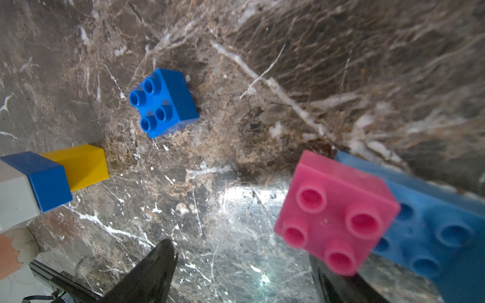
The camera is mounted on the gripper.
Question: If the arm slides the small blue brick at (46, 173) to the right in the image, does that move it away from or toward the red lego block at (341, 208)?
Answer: Toward

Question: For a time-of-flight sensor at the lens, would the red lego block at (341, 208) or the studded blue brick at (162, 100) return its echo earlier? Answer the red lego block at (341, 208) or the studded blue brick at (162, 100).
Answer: The red lego block

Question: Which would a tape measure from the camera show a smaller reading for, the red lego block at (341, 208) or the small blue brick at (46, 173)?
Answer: The red lego block

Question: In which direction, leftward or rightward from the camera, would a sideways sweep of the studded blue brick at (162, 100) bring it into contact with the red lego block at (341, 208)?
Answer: Rightward

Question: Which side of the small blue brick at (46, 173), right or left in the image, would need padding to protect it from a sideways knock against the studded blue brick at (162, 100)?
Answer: Right

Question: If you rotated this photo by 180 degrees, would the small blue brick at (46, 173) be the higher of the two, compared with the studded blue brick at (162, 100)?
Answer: Yes

